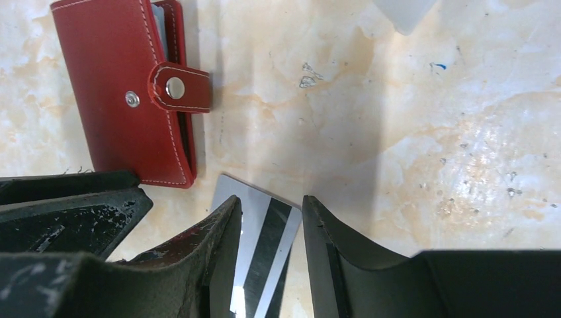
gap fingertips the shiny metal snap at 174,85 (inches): 3
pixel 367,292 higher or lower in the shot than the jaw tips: lower
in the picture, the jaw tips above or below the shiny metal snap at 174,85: below
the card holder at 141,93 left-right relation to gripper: left
